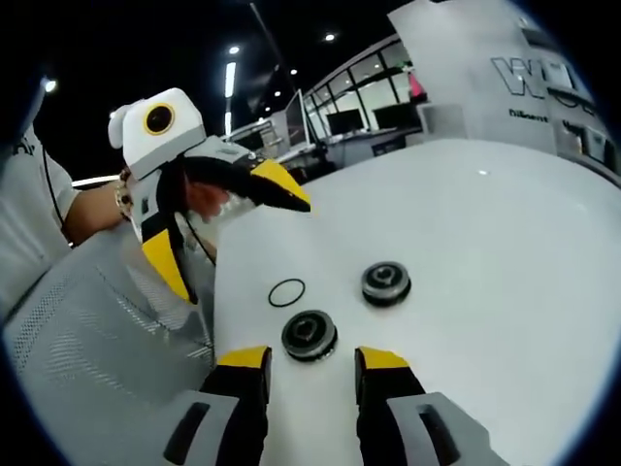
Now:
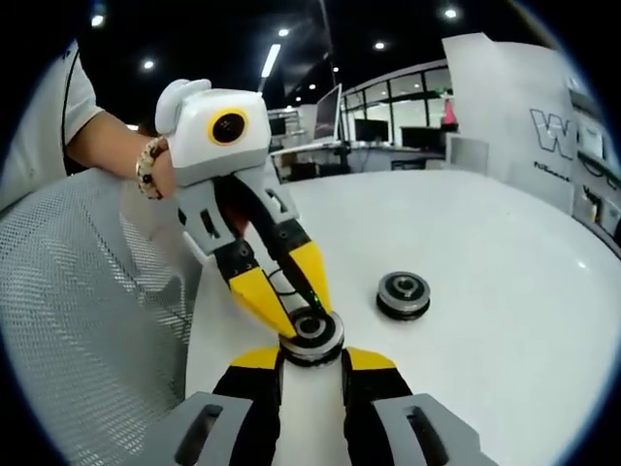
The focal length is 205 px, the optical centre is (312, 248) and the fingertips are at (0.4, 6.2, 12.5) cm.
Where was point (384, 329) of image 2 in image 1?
[372, 316]
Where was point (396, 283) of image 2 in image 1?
[375, 275]
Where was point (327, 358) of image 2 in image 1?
[323, 352]
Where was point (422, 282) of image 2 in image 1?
[399, 267]
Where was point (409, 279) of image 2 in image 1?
[387, 267]
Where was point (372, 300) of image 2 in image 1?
[358, 292]
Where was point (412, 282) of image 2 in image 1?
[390, 270]
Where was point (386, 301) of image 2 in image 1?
[369, 292]
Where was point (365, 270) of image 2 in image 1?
[351, 263]
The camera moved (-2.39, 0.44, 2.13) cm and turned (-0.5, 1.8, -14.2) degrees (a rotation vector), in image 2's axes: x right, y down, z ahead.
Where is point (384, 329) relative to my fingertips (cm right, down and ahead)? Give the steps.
In image 1: (372, 316)
Lens distortion: too large to triangulate
Depth by eye ≈ 13.4 cm
Right of the camera ≈ 5.2 cm
Down from the camera ≈ 5.9 cm
Offset = (right, down, depth) - fingertips = (5.2, 5.9, 13.4) - (0.4, 6.2, 12.5) = (4.8, -0.3, 0.9) cm
Between the fingers? maybe
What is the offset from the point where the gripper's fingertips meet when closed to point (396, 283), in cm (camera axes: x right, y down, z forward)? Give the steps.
In image 1: (375, 275)
Lens distortion: too large to triangulate
Depth by eye ≈ 14.4 cm
Right of the camera ≈ 6.3 cm
Down from the camera ≈ 2.7 cm
Offset = (right, down, depth) - fingertips = (6.3, 2.7, 14.4) - (0.4, 6.2, 12.5) = (5.9, -3.5, 1.9) cm
Between the fingers? no
